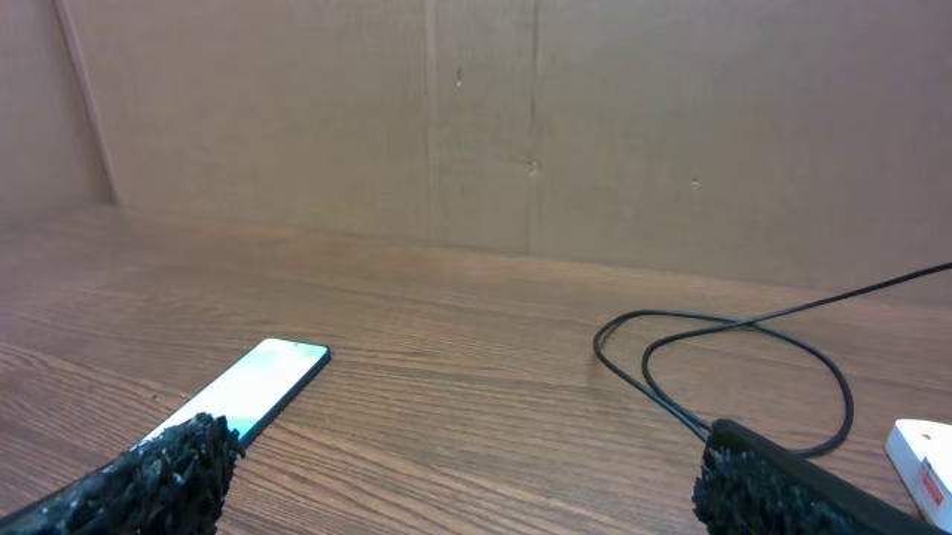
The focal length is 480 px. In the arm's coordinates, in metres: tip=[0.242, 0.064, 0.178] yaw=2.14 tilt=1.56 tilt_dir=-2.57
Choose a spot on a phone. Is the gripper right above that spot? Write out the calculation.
Phone: at (256, 387)
Spot straight below the gripper: below the image
Offset right in the image ≈ -0.185 m
Offset up in the image ≈ 0.251 m
Image right, in the arm's axes = (cos(yaw), sin(yaw)) = (cos(2.14), sin(2.14)) = (-0.539, 0.842)
Image up, in the arm's axes = (-sin(yaw), cos(yaw)) = (-0.842, -0.539)
Move = offset right * image right + offset up * image up = -0.185 * (-0.539, 0.842) + 0.251 * (-0.842, -0.539) = (-0.112, -0.291) m
Goal = tip + move = (0.242, 0.064) + (-0.112, -0.291) = (0.130, -0.227) m
Distance to move = sqrt((-0.112)^2 + (-0.291)^2) = 0.312 m
Lined up (within 0.02 m)? 0.312 >= 0.02, so no
